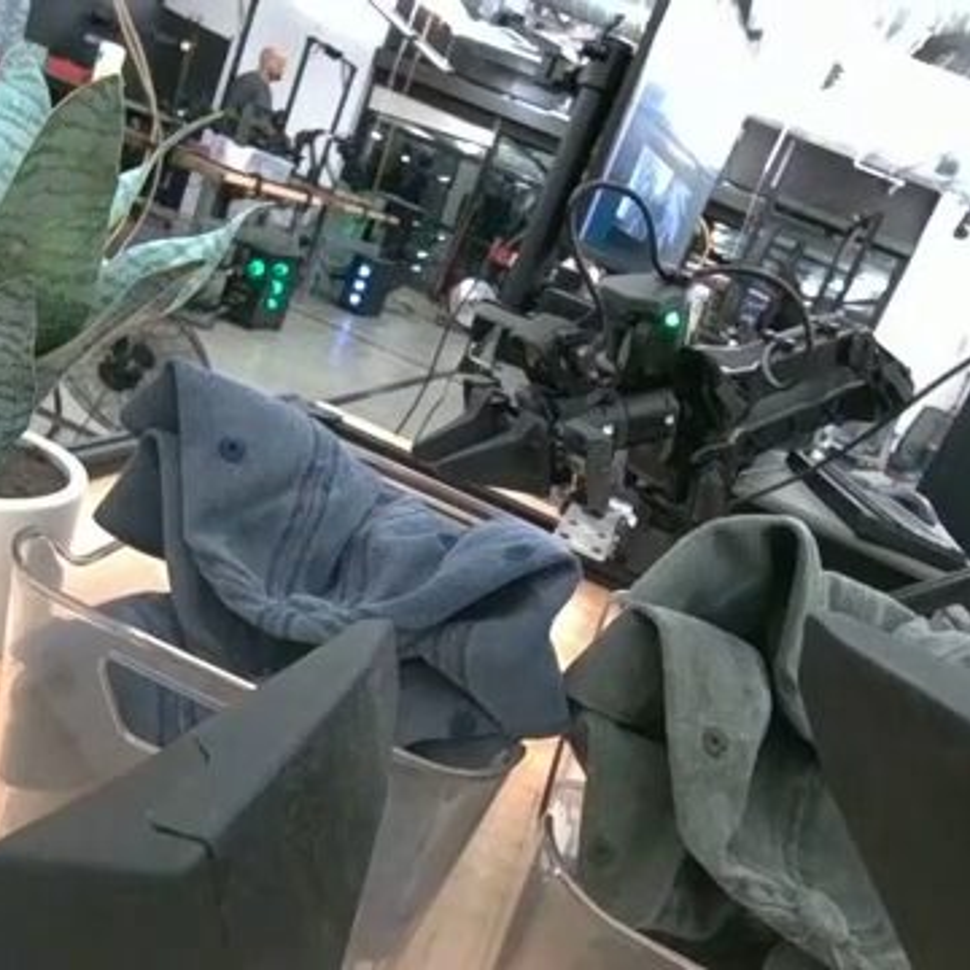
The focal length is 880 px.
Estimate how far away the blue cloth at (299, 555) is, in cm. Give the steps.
True size ≈ 17.4 cm
Opposite edges: (125, 475), (558, 674)
Size in pixels = √((558 − 125)² + (674 − 475)²) = 477 px
Depth = focal length × true size ÷ size in pixels = 880 × 17.4 ÷ 477 = 32.1 cm
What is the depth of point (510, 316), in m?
1.205
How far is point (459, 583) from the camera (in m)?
0.282
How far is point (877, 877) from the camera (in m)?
0.090
